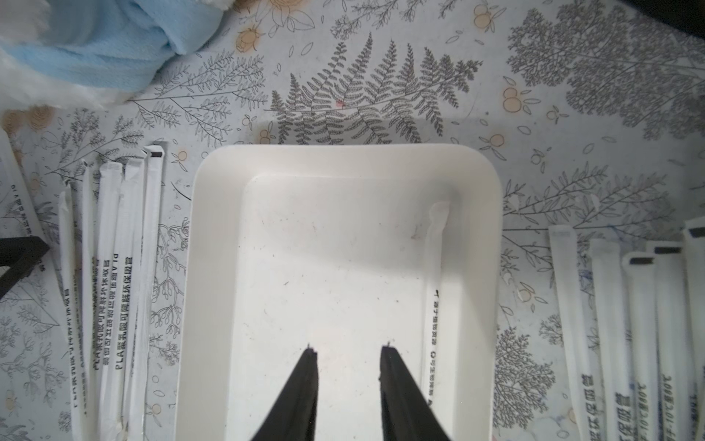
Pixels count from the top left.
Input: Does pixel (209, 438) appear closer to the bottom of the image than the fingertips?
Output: Yes.
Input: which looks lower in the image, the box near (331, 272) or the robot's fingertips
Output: The robot's fingertips.
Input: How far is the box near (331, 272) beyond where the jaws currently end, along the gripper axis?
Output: 0.08 m.
